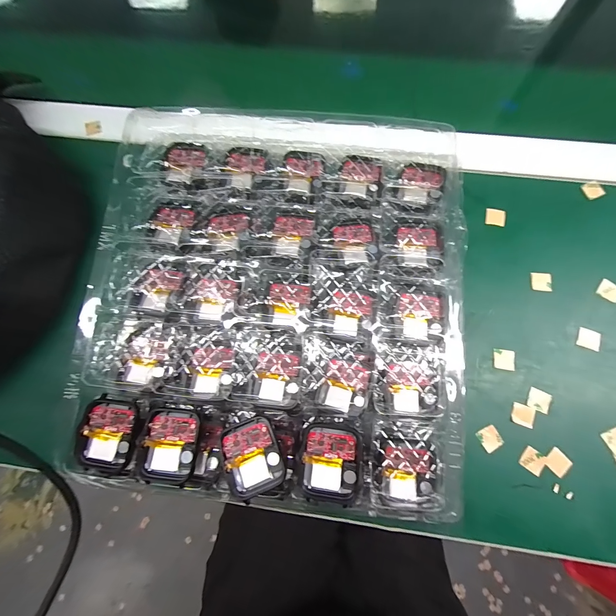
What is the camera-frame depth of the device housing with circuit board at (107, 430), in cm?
19.0
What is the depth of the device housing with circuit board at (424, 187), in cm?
23.2
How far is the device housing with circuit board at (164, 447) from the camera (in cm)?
18.7
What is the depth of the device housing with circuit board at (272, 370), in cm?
19.8
